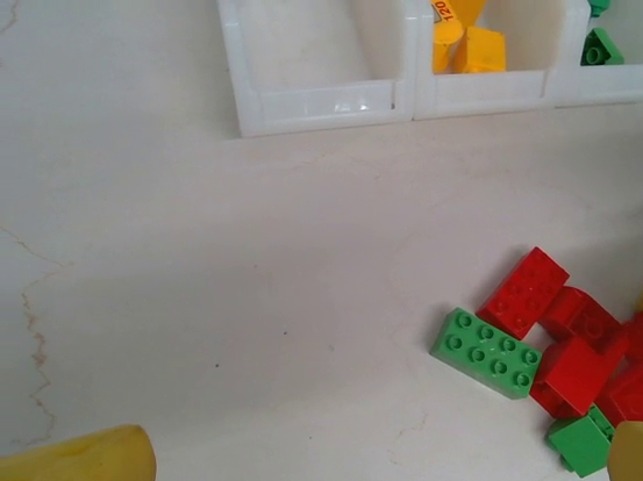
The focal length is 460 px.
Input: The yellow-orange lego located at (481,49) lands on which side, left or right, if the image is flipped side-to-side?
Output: left
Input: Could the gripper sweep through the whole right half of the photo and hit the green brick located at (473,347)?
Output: yes
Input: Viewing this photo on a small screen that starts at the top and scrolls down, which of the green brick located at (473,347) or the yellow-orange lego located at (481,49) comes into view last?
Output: the green brick
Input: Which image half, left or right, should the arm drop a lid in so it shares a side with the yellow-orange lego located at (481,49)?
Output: right
